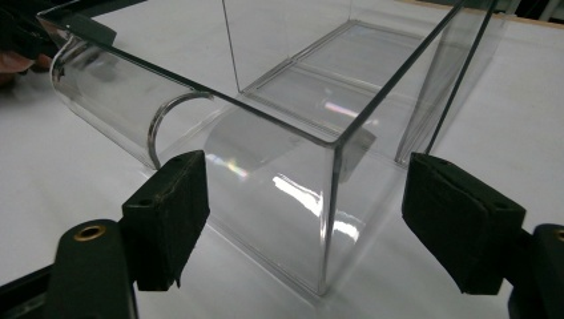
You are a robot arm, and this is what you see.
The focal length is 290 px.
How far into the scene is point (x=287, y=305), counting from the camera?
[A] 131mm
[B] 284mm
A
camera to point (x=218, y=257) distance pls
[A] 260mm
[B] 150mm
B
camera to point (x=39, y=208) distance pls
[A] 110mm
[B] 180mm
B
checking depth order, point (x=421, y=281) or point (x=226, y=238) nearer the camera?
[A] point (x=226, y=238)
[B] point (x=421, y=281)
B
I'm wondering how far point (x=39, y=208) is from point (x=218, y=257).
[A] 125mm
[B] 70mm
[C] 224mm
A
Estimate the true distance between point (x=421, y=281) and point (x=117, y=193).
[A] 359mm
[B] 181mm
B
